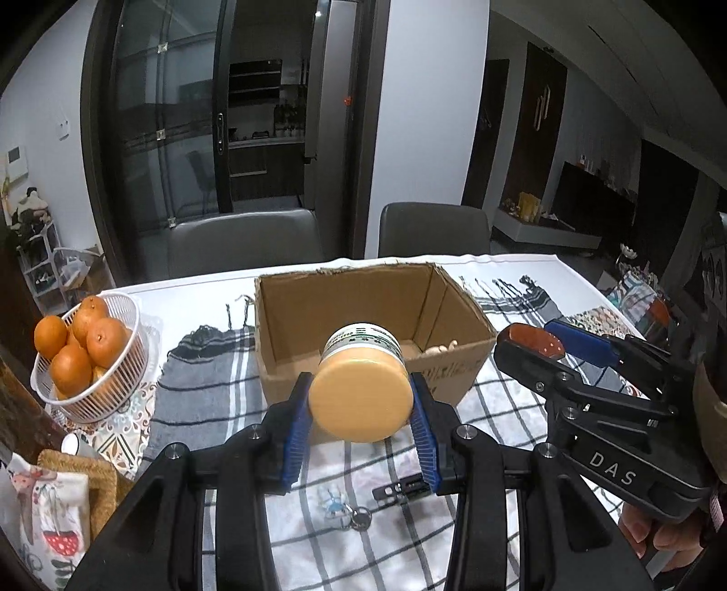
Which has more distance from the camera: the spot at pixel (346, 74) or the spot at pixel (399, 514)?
spot at pixel (346, 74)
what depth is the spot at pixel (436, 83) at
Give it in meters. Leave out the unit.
1.040
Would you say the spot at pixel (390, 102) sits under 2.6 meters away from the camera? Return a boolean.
true
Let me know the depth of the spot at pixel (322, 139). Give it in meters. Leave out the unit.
1.330
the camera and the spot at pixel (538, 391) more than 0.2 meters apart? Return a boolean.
false
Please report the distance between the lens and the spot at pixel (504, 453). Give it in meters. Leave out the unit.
0.069
